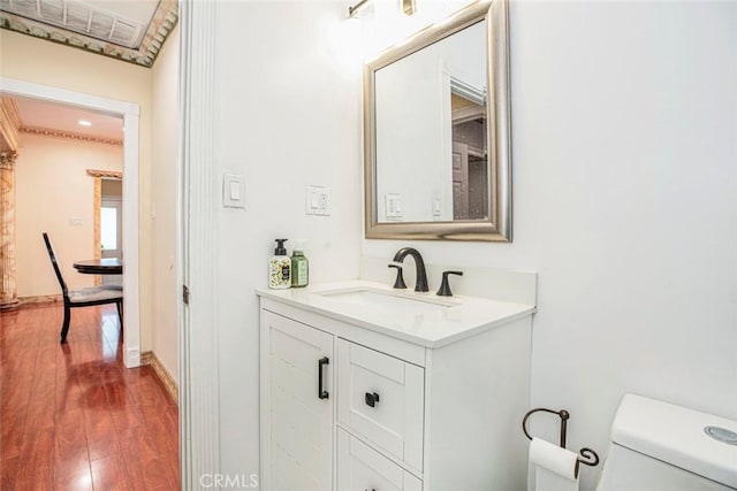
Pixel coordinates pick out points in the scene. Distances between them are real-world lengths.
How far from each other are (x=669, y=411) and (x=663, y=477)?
206mm

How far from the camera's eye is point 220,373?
1.23 metres

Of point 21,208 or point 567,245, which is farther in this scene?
point 21,208

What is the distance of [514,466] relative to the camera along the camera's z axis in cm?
102

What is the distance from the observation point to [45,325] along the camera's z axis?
3.83 meters

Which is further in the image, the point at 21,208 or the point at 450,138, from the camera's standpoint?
the point at 21,208

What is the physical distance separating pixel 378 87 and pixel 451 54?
39 centimetres

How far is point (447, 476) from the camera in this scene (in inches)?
29.7

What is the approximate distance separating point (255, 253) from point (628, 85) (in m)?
1.28

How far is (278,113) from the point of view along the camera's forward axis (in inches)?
54.0

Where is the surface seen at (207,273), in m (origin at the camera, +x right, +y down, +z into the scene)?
(-0.56, 0.10, 1.19)

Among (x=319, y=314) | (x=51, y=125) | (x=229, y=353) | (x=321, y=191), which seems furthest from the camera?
(x=51, y=125)

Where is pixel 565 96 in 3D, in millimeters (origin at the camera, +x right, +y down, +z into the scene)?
(593, -450, 1034)

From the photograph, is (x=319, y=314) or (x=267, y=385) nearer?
(x=319, y=314)

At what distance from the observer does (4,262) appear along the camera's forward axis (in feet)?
15.0

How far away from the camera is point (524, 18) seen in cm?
112

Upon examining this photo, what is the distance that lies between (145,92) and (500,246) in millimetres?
3064

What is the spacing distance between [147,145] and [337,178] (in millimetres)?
2123

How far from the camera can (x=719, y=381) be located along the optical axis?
2.63 ft

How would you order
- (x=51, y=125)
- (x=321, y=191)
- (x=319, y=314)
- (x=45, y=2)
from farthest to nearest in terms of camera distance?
(x=51, y=125) > (x=45, y=2) > (x=321, y=191) > (x=319, y=314)

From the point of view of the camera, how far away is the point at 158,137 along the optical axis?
8.51ft

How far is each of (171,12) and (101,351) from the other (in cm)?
288

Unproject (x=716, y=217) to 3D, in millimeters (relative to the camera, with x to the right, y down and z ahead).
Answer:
(809, -64, 799)
